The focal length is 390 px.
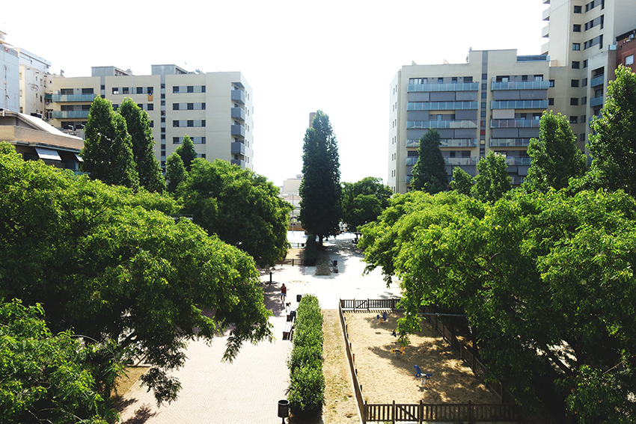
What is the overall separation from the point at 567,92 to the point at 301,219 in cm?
4503

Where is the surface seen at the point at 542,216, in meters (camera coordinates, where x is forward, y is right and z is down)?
(12.80, 7.41, 0.15)

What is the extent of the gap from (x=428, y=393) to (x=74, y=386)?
46.6ft

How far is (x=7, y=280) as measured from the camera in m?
8.84

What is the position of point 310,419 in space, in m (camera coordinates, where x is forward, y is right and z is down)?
(14.38, -0.26, 7.67)

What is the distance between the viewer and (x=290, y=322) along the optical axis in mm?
24781

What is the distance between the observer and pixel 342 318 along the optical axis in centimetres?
2506

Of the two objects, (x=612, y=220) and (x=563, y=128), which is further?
(x=563, y=128)

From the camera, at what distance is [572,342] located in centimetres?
1307

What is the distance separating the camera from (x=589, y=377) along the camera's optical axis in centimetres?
1054

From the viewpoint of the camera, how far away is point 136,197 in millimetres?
18859

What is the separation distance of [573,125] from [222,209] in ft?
184

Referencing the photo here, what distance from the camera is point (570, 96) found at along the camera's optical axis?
195ft

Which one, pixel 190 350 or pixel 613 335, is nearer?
pixel 613 335

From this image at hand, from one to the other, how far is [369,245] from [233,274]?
1894 centimetres

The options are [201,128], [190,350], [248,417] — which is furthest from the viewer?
[201,128]

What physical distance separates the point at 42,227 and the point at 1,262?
121cm

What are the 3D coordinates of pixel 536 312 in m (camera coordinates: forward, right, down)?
(11.49, 6.47, 2.99)

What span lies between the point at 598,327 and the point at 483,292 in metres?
3.26

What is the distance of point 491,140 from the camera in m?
60.3

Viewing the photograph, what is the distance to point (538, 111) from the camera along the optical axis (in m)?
60.2

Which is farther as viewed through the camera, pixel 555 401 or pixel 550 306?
pixel 555 401

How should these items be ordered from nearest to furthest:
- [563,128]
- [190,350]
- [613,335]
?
[613,335]
[190,350]
[563,128]
